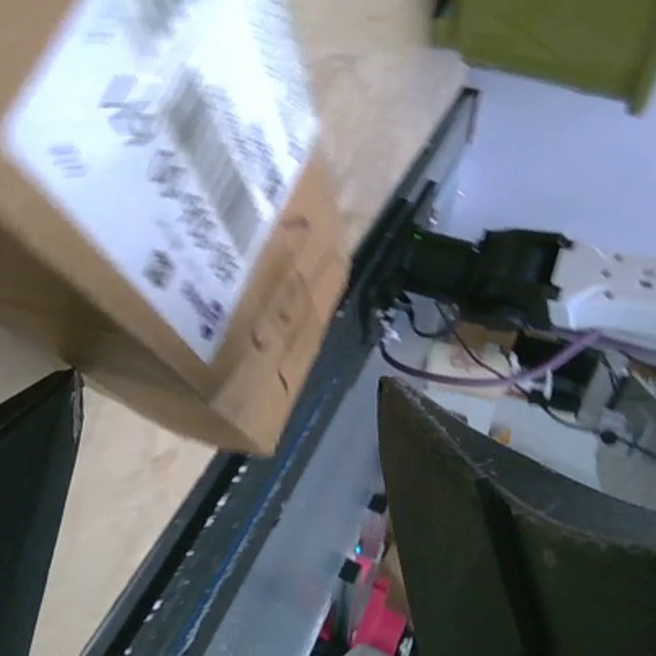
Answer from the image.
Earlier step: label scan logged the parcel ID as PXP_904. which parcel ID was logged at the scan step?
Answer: PXP_904
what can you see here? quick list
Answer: A labelled cardboard box, dark gripper fingers, a white and black robot arm, a purple cable, an olive-green object and some bright pink items.
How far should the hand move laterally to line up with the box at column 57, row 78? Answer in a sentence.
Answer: To line the gripper up with the box at column 57, row 78, it needs to move 1.7 centimetres left.
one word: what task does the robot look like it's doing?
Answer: Handling
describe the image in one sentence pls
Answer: A blurry, tilted wrist-camera view shows dark gripper fingers near a cardboard box with a white printed label, with a dark-edged pale surface, a white and black robot arm and an olive-green object behind.
